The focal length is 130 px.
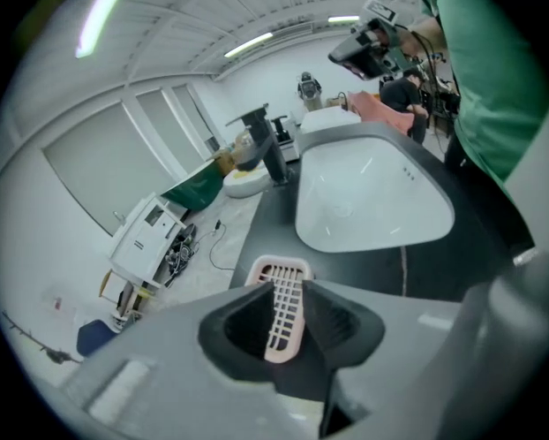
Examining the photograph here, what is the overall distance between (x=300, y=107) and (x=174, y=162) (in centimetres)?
383.9

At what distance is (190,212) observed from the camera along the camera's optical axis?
2.432m

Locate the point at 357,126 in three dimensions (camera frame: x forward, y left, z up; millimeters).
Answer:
(430, -346, 393)

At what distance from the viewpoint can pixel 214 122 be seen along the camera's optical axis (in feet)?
9.910

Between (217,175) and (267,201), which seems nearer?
(267,201)

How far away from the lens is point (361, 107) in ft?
3.336

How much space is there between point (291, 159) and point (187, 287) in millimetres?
1595

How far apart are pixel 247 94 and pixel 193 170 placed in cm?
309.9

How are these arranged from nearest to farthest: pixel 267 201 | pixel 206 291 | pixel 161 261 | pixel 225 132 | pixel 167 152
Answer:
pixel 267 201
pixel 206 291
pixel 161 261
pixel 167 152
pixel 225 132

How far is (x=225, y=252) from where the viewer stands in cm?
135.4

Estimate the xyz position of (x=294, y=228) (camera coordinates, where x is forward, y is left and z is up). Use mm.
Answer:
(248, -37, -16)

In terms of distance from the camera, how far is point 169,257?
55.97 inches

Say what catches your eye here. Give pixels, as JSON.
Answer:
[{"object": "soap dish", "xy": [282, 301]}]

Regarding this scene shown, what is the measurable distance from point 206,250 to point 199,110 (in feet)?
12.140

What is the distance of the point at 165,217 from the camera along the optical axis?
1618mm

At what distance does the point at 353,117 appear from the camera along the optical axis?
124.9 cm

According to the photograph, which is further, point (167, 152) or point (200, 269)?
point (167, 152)

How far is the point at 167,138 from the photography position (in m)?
2.052
